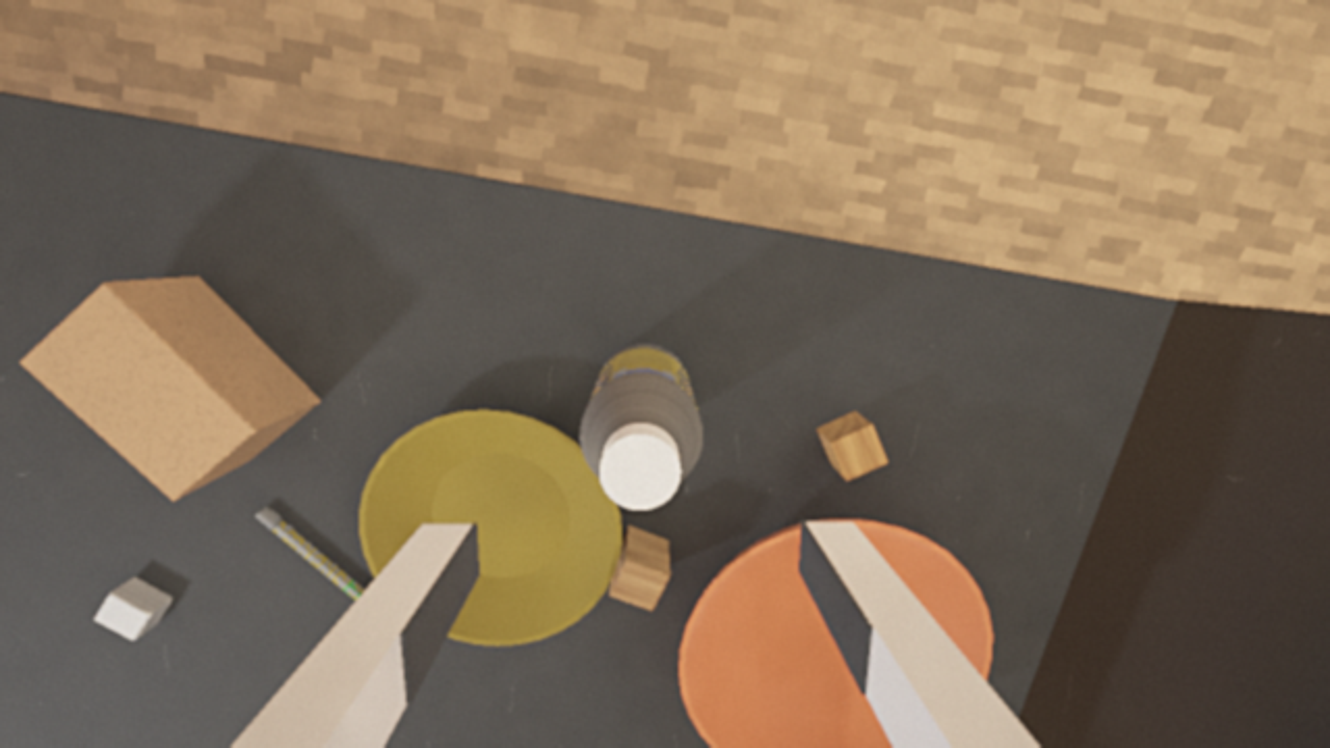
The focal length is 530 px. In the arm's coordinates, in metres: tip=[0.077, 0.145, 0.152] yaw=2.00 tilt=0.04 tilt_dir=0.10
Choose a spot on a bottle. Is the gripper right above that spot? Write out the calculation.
Bottle: at (643, 426)
Spot straight below the gripper: (645, 408)
Error right in the picture ~ -0.002 m
Error up in the picture ~ -0.004 m
Picture right, in the arm's axes = (cos(yaw), sin(yaw)) = (cos(2.00), sin(2.00)) = (-0.416, 0.909)
Picture up, in the arm's axes = (-sin(yaw), cos(yaw)) = (-0.909, -0.416)
Move = error right * picture right + error up * picture up = -0.002 * (-0.416, 0.909) + (-0.004) * (-0.909, -0.416) = (0.004, 0.000) m
Goal = tip + move = (0.077, 0.145) + (0.004, 0.000) = (0.081, 0.145) m
Length of the move = sqrt(0.004**2 + 0.000**2) = 0.004 m
Lined up (within 0.02 m)? 0.004 < 0.02, so yes
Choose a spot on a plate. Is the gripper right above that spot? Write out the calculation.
Plate: at (516, 510)
Spot straight below the gripper: (645, 408)
Error right in the picture ~ -0.081 m
Error up in the picture ~ -0.096 m
Picture right, in the arm's axes = (cos(yaw), sin(yaw)) = (cos(2.00), sin(2.00)) = (-0.416, 0.909)
Picture up, in the arm's axes = (-sin(yaw), cos(yaw)) = (-0.909, -0.416)
Move = error right * picture right + error up * picture up = -0.081 * (-0.416, 0.909) + (-0.096) * (-0.909, -0.416) = (0.121, -0.034) m
Goal = tip + move = (0.077, 0.145) + (0.121, -0.034) = (0.198, 0.111) m
Length of the move = sqrt(0.121**2 + (-0.034)**2) = 0.126 m
Lined up (within 0.02 m)? 0.126 >= 0.02, so no
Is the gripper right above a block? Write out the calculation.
Block: at (641, 568)
Spot straight below the gripper: (645, 408)
Error right in the picture ~ -0.003 m
Error up in the picture ~ -0.114 m
Picture right, in the arm's axes = (cos(yaw), sin(yaw)) = (cos(2.00), sin(2.00)) = (-0.416, 0.909)
Picture up, in the arm's axes = (-sin(yaw), cos(yaw)) = (-0.909, -0.416)
Move = error right * picture right + error up * picture up = -0.003 * (-0.416, 0.909) + (-0.114) * (-0.909, -0.416) = (0.105, 0.045) m
Goal = tip + move = (0.077, 0.145) + (0.105, 0.045) = (0.182, 0.190) m
Length of the move = sqrt(0.105**2 + 0.045**2) = 0.114 m
Lined up (within 0.02 m)? 0.114 >= 0.02, so no
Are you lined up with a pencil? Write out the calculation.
Pencil: at (310, 551)
Spot straight below the gripper: (645, 408)
Error right in the picture ~ -0.209 m
Error up in the picture ~ -0.122 m
Picture right, in the arm's axes = (cos(yaw), sin(yaw)) = (cos(2.00), sin(2.00)) = (-0.416, 0.909)
Picture up, in the arm's axes = (-sin(yaw), cos(yaw)) = (-0.909, -0.416)
Move = error right * picture right + error up * picture up = -0.209 * (-0.416, 0.909) + (-0.122) * (-0.909, -0.416) = (0.198, -0.139) m
Goal = tip + move = (0.077, 0.145) + (0.198, -0.139) = (0.275, 0.006) m
Length of the move = sqrt(0.198**2 + (-0.139)**2) = 0.242 m
Lined up (within 0.02 m)? 0.242 >= 0.02, so no
